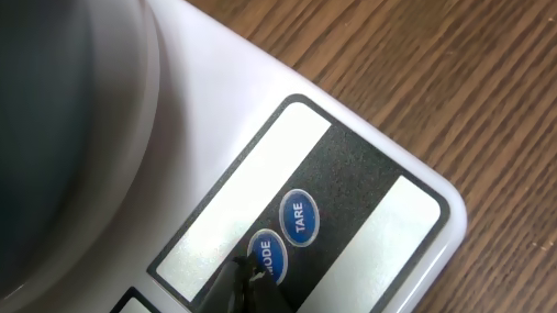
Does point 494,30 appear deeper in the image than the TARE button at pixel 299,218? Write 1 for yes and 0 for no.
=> 1
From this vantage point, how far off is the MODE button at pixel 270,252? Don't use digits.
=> four inches
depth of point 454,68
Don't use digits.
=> five inches
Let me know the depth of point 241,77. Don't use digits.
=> four inches
